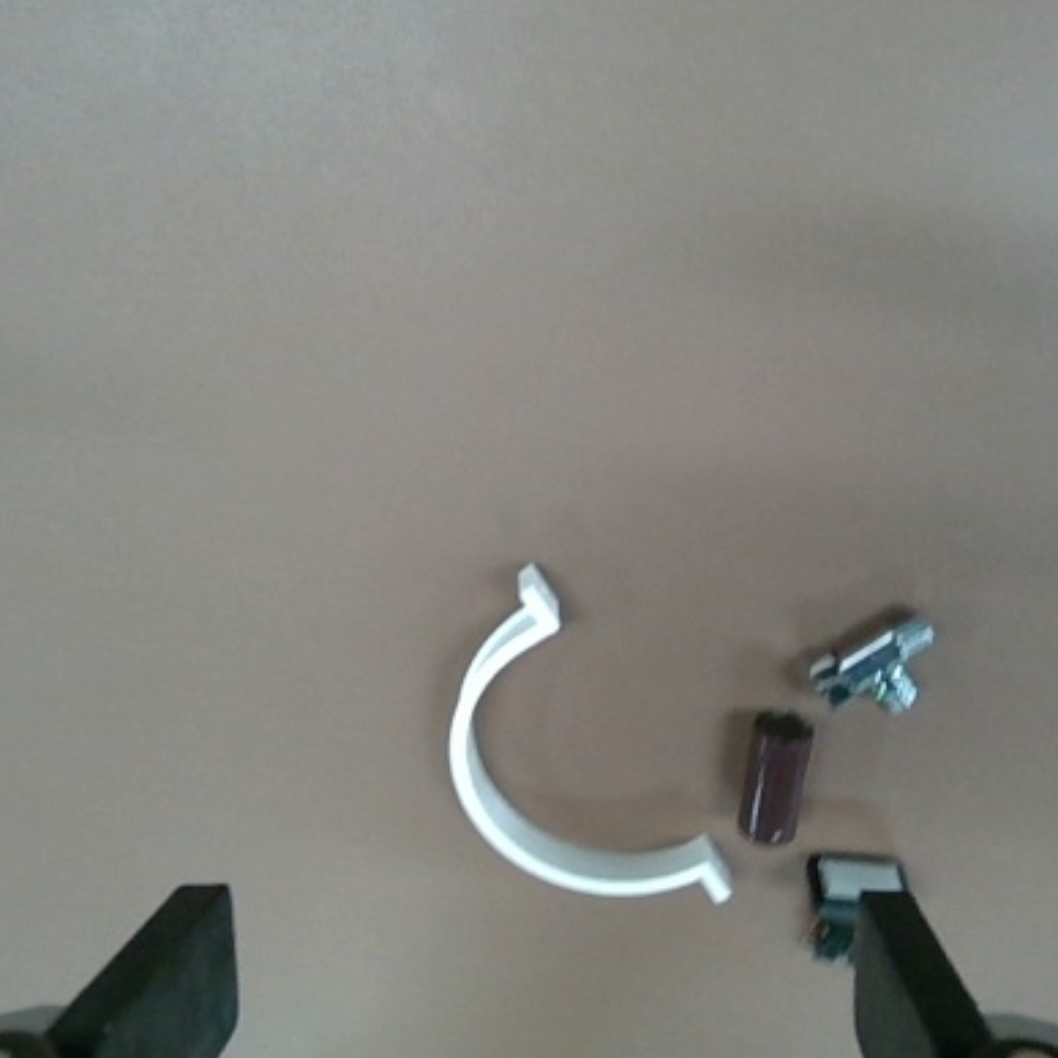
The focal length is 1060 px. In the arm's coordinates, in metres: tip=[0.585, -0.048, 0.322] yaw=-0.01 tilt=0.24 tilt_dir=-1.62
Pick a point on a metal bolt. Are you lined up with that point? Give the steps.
Metal bolt: pixel (876, 669)
Spot straight below the gripper: (593, 448)
Gap right in the image ≈ 0.131 m
Gap up in the image ≈ -0.104 m
Image right, in the arm's axes = (cos(yaw), sin(yaw)) = (cos(-0.01), sin(-0.01)) = (1.000, -0.010)
Image up, in the arm's axes = (-sin(yaw), cos(yaw)) = (0.010, 1.000)
Move = gap right × image right + gap up × image up = 0.131 × (1.000, -0.010) + (-0.104) × (0.010, 1.000) = (0.130, -0.105) m
Target = tip + move = (0.585, -0.048) + (0.130, -0.105) = (0.715, -0.153) m
Length of the move = √(0.130² + (-0.105)²) = 0.167 m
Lined up (within 0.02 m)? 0.167 ≥ 0.02, so no
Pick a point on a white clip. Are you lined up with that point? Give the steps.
White clip: pixel (500, 822)
Spot straight below the gripper: (593, 448)
Gap right in the image ≈ -0.050 m
Gap up in the image ≈ -0.190 m
Image right, in the arm's axes = (cos(yaw), sin(yaw)) = (cos(-0.01), sin(-0.01)) = (1.000, -0.010)
Image up, in the arm's axes = (-sin(yaw), cos(yaw)) = (0.010, 1.000)
Move = gap right × image right + gap up × image up = -0.050 × (1.000, -0.010) + (-0.190) × (0.010, 1.000) = (-0.052, -0.190) m
Target = tip + move = (0.585, -0.048) + (-0.052, -0.190) = (0.533, -0.238) m
Length of the move = √((-0.052)² + (-0.190)²) = 0.197 m
Lined up (within 0.02 m)? 0.197 ≥ 0.02, so no
